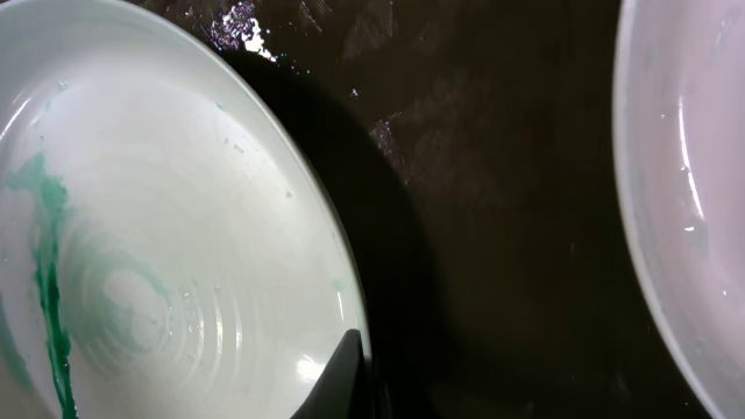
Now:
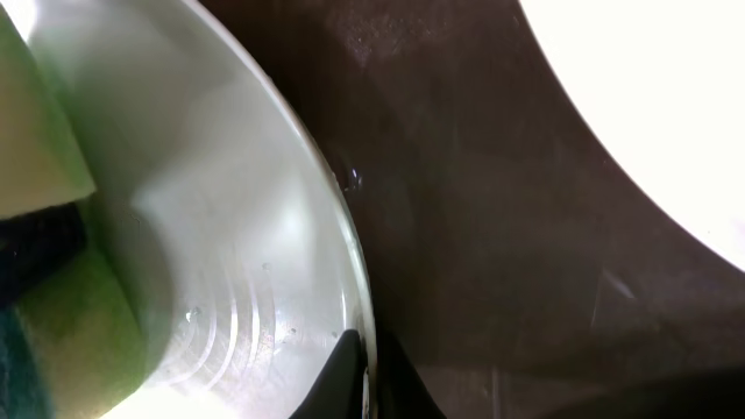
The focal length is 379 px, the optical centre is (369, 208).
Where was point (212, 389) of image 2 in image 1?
out of view
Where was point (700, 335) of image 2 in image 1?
out of view
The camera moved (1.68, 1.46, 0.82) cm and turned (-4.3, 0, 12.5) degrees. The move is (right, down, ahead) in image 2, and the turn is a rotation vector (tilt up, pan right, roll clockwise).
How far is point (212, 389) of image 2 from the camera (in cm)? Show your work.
In image 1: out of view, so can't triangulate
Depth ≈ 11.5 cm
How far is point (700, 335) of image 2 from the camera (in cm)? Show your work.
In image 1: out of view, so can't triangulate
Depth ≈ 7.6 cm
